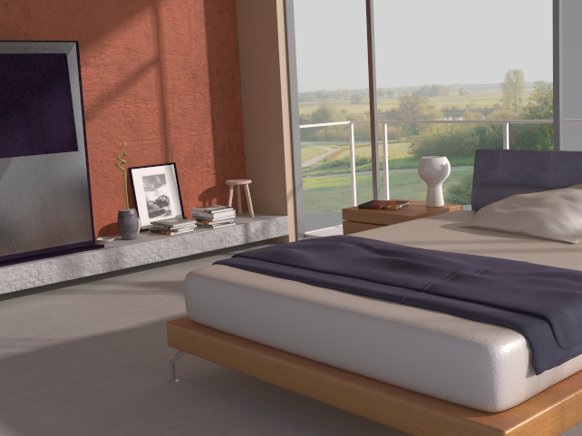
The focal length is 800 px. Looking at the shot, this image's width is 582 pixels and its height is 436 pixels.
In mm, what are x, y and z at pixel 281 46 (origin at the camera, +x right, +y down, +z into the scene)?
(-84, -1529, 7158)

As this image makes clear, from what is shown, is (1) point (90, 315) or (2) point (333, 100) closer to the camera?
(1) point (90, 315)

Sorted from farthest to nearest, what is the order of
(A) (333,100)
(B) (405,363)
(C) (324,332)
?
(A) (333,100) > (C) (324,332) > (B) (405,363)

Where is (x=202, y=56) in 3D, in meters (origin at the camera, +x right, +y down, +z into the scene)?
(-0.80, -1.47, 7.31)

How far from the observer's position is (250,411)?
360cm

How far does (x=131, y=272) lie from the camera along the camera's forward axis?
661cm

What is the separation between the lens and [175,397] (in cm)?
382

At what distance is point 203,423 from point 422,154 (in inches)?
846

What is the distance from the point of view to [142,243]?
6395 mm

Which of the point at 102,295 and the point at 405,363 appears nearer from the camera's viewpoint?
the point at 405,363

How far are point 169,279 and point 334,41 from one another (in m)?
18.5

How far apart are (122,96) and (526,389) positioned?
4942 mm

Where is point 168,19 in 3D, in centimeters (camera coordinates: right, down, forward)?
(-107, -174, 704)

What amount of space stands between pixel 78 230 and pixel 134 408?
269 centimetres

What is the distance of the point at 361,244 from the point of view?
13.6 ft

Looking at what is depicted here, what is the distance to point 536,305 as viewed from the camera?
2.88m

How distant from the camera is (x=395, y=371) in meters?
2.90

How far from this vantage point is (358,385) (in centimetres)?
301

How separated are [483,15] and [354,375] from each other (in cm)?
2239

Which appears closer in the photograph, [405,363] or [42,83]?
[405,363]

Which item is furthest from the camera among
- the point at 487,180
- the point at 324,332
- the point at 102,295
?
the point at 102,295

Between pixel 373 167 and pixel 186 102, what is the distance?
6.01 feet

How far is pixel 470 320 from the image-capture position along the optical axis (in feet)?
9.32
